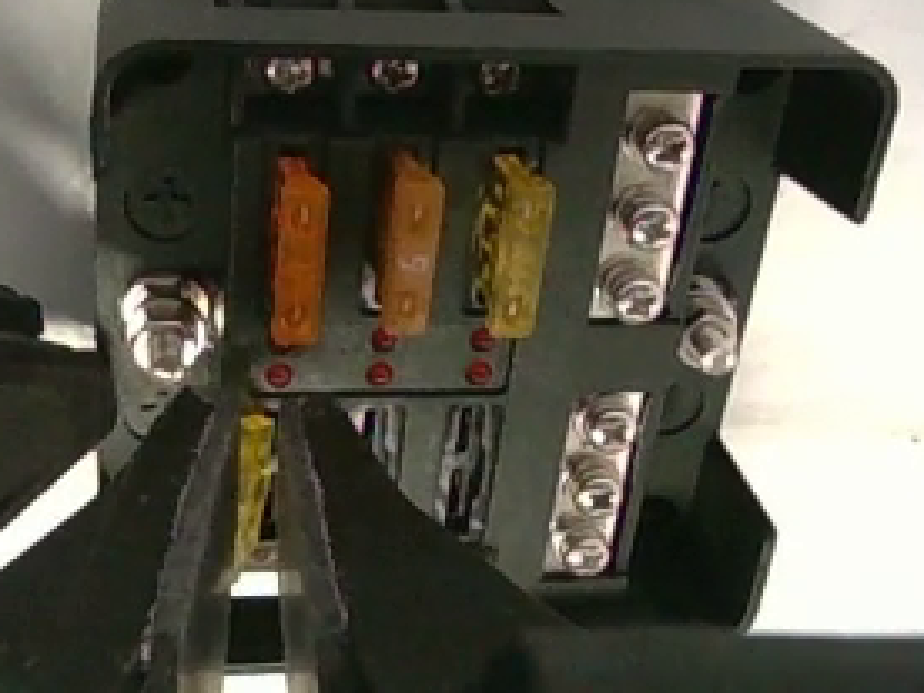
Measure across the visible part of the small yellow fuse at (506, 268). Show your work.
Real span ≈ 2.0 cm
Edge pixels: (497, 332), (523, 163)
Apparent span = √((523 - 497)² + (332 - 163)²) = 171 px
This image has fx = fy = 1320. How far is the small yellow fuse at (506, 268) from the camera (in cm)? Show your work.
Depth = focal length · real span / apparent span = 1320 · 2.0 / 171 = 15.4 cm
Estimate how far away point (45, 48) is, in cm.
17.0
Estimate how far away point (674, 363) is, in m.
0.173
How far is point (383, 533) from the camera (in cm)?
9.8
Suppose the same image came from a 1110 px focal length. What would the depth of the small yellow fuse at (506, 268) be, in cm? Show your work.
Depth = focal length · real span / apparent span = 1110 · 2.0 / 171 = 13.0 cm
